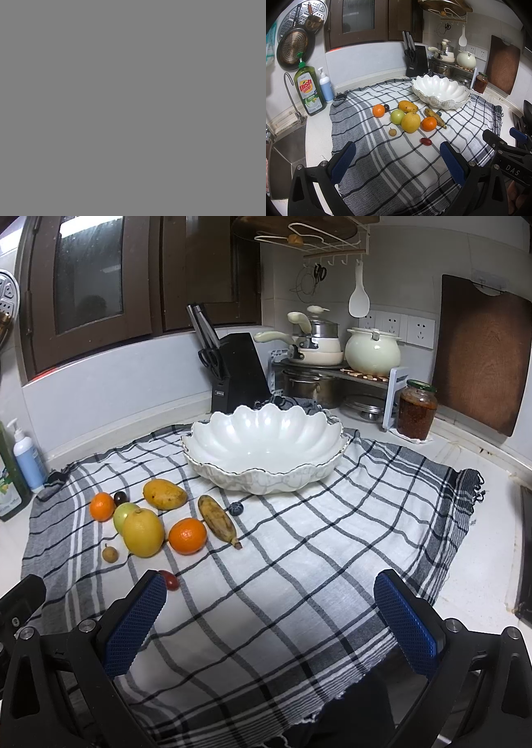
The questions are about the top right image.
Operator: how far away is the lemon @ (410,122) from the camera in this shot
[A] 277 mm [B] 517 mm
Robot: A
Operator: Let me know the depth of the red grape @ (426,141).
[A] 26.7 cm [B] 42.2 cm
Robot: A
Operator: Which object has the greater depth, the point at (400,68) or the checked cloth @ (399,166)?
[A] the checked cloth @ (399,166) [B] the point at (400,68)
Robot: B
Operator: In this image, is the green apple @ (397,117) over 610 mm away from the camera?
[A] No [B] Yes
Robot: A
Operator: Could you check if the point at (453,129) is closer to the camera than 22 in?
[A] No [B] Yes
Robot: B
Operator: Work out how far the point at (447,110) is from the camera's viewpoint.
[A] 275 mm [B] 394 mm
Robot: B
